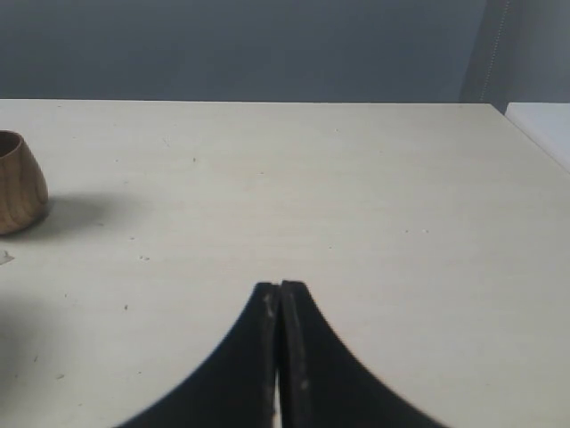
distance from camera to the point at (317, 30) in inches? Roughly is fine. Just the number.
31
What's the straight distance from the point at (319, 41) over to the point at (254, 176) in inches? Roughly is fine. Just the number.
16
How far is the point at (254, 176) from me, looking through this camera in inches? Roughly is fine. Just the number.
20
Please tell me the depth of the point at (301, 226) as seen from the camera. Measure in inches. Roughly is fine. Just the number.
17
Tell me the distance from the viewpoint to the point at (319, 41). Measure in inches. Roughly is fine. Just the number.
31
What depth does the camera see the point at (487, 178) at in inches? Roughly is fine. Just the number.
20
